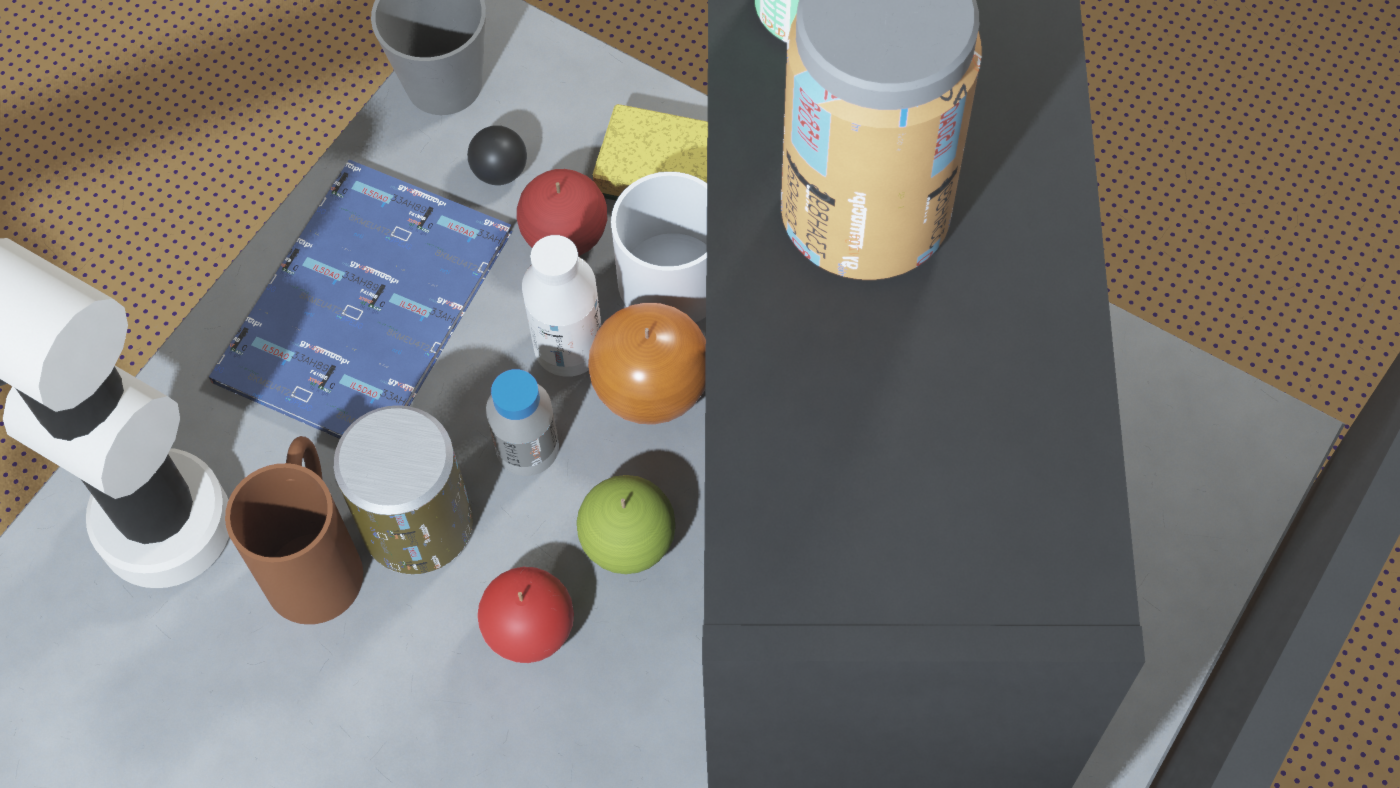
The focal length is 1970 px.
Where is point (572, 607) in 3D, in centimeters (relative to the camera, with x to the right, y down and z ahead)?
(-8.1, 13.6, 124.9)

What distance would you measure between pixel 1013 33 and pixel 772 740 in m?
0.319

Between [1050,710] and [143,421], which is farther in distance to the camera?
[143,421]

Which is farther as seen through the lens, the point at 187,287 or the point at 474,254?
the point at 187,287

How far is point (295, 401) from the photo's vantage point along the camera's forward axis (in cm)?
134.2

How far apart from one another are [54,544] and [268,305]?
21.7 centimetres

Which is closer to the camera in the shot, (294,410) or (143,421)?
(143,421)

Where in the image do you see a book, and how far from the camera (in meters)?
(361, 302), 1.375 meters

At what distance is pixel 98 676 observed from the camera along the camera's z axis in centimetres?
126.7

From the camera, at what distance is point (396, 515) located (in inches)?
47.30

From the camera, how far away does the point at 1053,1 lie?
855 millimetres

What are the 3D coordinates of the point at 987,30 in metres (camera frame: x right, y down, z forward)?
(0.124, -0.157, 0.849)

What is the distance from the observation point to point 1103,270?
0.796 metres

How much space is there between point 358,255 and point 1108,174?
4.115 feet

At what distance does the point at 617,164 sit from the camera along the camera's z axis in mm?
1401

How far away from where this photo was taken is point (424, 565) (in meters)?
1.279

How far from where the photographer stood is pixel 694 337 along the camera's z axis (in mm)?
1298

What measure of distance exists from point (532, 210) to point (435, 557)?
25.3 centimetres

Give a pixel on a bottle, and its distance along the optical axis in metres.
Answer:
[561, 306], 1.276 metres
